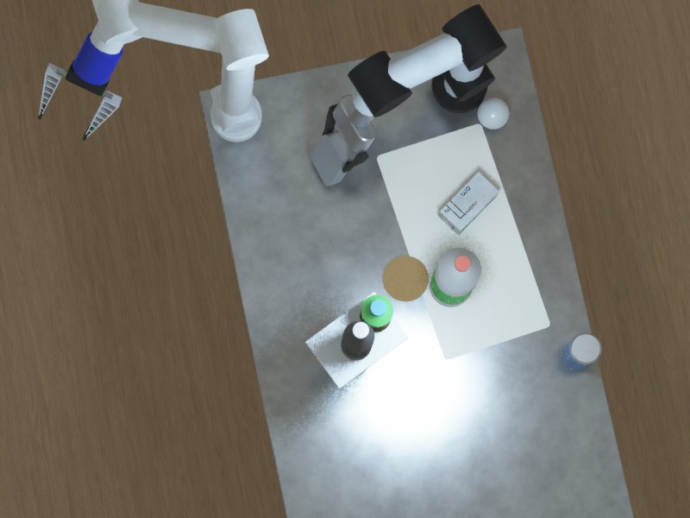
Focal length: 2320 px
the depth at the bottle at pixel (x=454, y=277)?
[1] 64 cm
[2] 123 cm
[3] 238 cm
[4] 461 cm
[4] 461 cm
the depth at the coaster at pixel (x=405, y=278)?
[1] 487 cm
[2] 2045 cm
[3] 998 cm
[1] 487 cm
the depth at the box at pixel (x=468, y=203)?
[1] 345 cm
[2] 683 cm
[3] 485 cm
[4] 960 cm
[3] 485 cm
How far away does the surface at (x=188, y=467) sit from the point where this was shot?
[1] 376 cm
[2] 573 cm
[2] 573 cm
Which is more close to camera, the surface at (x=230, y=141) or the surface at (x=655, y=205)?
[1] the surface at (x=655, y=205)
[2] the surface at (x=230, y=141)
[2] the surface at (x=230, y=141)
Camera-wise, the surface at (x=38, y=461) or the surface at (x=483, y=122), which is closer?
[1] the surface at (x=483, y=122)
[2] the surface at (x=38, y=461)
[1] the surface at (x=483, y=122)
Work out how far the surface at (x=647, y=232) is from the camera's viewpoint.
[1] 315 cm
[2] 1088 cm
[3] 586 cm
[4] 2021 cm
[3] 586 cm
